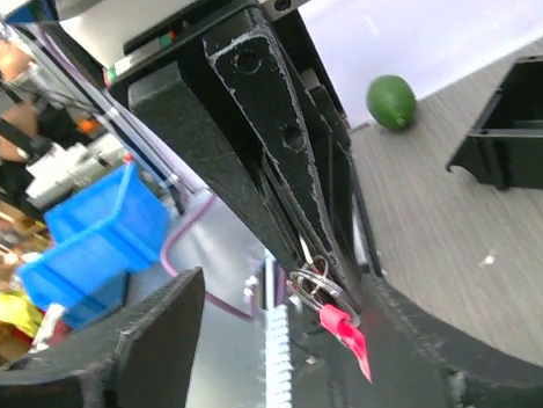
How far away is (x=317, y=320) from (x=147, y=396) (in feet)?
1.27

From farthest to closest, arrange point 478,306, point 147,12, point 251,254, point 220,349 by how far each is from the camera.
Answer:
point 251,254, point 220,349, point 478,306, point 147,12

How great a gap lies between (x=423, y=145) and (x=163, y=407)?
21.04 inches

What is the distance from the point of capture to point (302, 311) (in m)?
0.48

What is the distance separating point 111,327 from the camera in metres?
0.10

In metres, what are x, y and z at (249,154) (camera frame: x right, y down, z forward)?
(-0.008, -0.019, 0.175)

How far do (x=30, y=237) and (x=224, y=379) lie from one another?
10.034 feet

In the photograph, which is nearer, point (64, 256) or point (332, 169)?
point (332, 169)

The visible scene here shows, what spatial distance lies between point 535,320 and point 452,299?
7.2 cm

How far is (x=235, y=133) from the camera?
171 mm

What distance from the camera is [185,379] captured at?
0.409 ft

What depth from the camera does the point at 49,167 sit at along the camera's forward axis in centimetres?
127.4

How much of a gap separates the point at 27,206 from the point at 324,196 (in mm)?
1579

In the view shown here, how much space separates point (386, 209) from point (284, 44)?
1.226ft

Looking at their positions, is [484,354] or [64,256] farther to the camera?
[64,256]

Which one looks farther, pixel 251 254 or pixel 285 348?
pixel 251 254

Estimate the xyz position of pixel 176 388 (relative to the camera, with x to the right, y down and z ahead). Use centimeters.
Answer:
(-2.4, 4.8, 11.5)

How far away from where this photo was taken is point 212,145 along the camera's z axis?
16.6 centimetres

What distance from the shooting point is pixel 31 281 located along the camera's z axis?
2.394 feet

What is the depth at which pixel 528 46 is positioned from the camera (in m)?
0.60

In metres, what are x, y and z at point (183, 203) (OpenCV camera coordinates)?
(-0.153, 0.000, 0.801)

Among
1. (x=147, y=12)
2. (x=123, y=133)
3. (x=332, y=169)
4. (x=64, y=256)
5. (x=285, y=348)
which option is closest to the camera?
(x=147, y=12)

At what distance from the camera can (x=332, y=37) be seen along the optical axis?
65.1 centimetres
